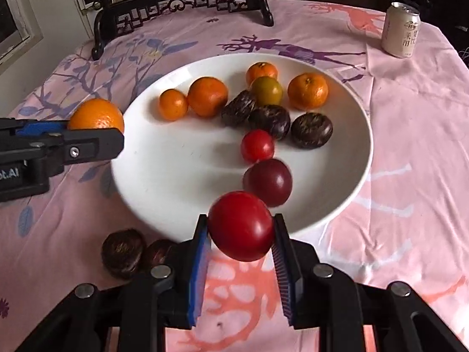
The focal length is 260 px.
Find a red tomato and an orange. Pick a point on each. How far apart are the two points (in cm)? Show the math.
Red tomato: pixel (240, 221), depth: about 10.5 cm
Orange: pixel (207, 94), depth: about 26.6 cm
Difference across the image: about 9.8 cm
Depth difference = 26.6 - 10.5 = 16.1 cm
Distance = sqrt(difference across the image^2 + depth difference^2) = sqrt(9.8^2 + 16.1^2) = 18.8 cm
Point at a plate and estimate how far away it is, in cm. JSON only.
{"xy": [172, 169], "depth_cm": 24.7}
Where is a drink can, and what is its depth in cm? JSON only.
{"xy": [402, 18], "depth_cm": 32.0}
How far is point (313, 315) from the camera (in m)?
0.066
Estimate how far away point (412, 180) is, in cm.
21.7
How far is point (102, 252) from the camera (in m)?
0.181
